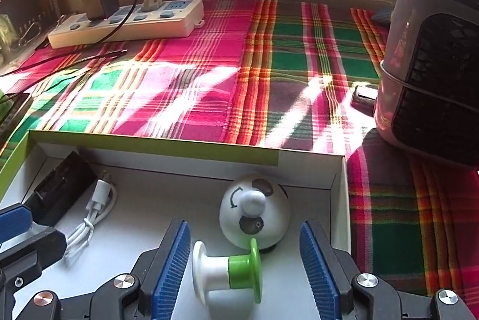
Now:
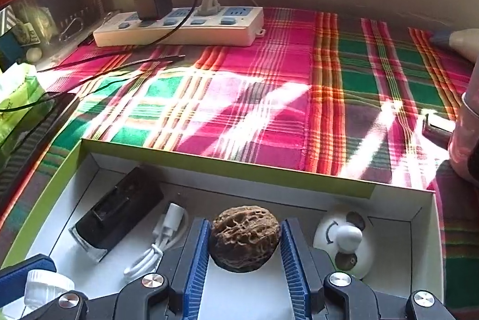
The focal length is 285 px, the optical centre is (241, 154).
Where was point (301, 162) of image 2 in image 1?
[221, 137]
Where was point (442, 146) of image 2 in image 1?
[370, 114]
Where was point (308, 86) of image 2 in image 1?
[236, 68]
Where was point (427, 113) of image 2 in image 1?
[357, 85]
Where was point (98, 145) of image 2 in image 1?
[42, 135]
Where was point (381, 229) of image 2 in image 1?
[296, 197]
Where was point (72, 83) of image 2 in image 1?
[28, 84]
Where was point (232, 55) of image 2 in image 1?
[169, 46]
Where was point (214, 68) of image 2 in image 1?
[151, 59]
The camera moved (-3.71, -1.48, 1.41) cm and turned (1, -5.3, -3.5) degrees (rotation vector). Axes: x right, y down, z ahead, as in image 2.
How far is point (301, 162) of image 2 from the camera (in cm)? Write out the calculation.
In image 1: (221, 137)
Lens distortion: small
With the camera's turn undone = (221, 137) rotated by (-1, 5.3, 3.5) degrees = (248, 142)
Disparity in x = 248 - 301 = -53 px
Pixels from centre = 248 - 241 = 7 px
Depth = (focal length * move right - pixels from centre * move ahead) / disparity = (285 * (-3.71) - 7 * 1.41) / (-53) = (-1057.35 - 9.87) / (-53) = -1067.22 / (-53) = 20.1 cm
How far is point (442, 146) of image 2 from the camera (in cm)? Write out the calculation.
In image 1: (370, 114)
Lens distortion: too large to triangulate
Depth by eye: about 19.4 cm
